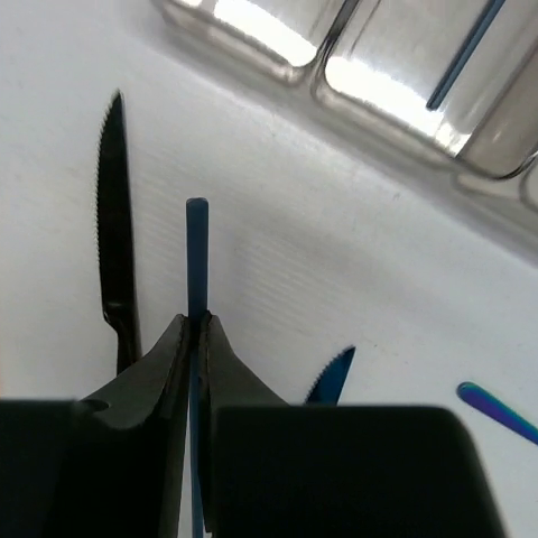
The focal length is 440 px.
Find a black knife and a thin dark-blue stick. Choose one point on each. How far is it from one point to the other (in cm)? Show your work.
Black knife: pixel (114, 214), depth ≈ 22.7 cm
Thin dark-blue stick: pixel (196, 249), depth ≈ 13.7 cm
Offset in the image plane ≈ 5.2 cm
Depth offset = 22.7 - 13.7 = 9.0 cm
Total distance = √(offset in the image plane² + depth offset²) = √(5.2² + 9.0²) = 10.4 cm
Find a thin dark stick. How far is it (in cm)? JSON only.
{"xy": [464, 56], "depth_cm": 19.0}
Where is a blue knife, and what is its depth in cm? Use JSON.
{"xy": [331, 376], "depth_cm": 23.9}
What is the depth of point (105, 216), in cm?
22.8
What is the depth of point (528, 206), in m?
0.204
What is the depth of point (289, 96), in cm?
20.4
